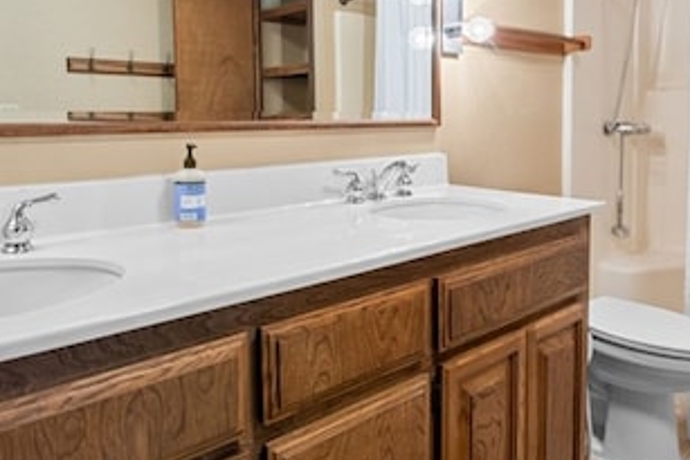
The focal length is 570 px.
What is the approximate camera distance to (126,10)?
1.15 metres

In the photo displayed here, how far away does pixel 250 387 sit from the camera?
2.83 ft

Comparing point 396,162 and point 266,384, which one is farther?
point 396,162

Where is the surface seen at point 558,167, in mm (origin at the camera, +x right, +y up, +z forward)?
(862, 274, 2327)

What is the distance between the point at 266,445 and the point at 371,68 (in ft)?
3.62

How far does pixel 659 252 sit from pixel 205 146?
2.38m

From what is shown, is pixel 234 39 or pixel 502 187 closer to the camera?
pixel 234 39

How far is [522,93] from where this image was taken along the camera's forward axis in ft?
6.90

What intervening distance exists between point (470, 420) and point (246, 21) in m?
1.02

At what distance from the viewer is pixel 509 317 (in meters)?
1.29

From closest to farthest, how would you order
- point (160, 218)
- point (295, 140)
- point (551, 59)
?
point (160, 218) → point (295, 140) → point (551, 59)

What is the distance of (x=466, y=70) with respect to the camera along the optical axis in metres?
1.87

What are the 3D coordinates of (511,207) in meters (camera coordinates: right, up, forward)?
(0.44, 0.07, 1.53)

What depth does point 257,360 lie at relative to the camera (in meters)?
0.86

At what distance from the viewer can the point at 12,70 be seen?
103cm

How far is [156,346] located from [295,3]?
1.02 meters

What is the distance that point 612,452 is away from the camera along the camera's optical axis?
1971mm

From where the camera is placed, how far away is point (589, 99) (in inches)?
95.1

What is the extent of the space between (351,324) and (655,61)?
8.21ft

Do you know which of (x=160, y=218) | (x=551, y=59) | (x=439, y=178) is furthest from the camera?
(x=551, y=59)

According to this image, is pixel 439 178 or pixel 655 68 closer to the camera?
pixel 439 178

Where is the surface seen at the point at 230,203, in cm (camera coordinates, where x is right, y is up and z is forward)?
(-27, 7, 132)

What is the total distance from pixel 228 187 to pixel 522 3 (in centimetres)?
139
